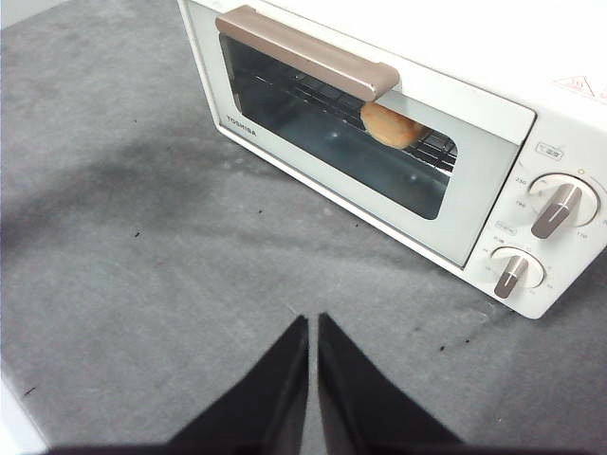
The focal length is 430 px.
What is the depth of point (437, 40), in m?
0.25
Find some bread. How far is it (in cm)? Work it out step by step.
Pixel: (396, 132)
Edge pixels: (360, 114), (414, 139)
Size in the image = sqrt((414 - 360)**2 + (139 - 114)**2) = 60 px
Real size ~ 4.8 cm
Distance = focal length * real size / size in the image = 430 * 4.8 / 60 = 34.4 cm
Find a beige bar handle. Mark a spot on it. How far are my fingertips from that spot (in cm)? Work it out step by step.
Where the fingertips would meet: pixel (314, 328), depth ~ 12.3 cm
Beige bar handle: pixel (361, 78), depth ~ 24.5 cm
Ahead = object depth - fingertip depth = 24.5 - 12.3 = 12.2 cm
Right of the fingertips ~ 2.8 cm
Down from the fingertips ~ -11.4 cm
Total distance = sqrt(ahead**2 + right**2 + down**2) = sqrt(12.2**2 + 2.8**2 + (-11.4)**2) = 16.9 cm
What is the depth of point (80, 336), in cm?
36.4
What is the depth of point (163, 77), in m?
0.57
